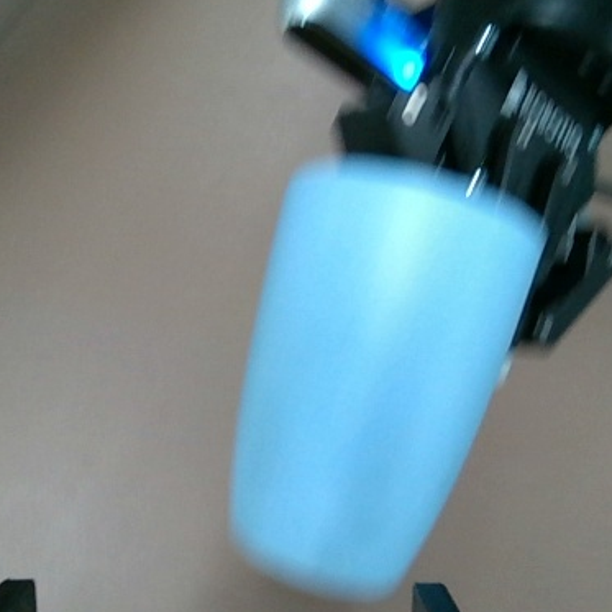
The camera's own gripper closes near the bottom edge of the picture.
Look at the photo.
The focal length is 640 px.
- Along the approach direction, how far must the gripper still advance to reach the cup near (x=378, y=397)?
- Still 0.021 meters.
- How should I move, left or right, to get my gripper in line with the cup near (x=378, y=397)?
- Right for the cup near (x=378, y=397).
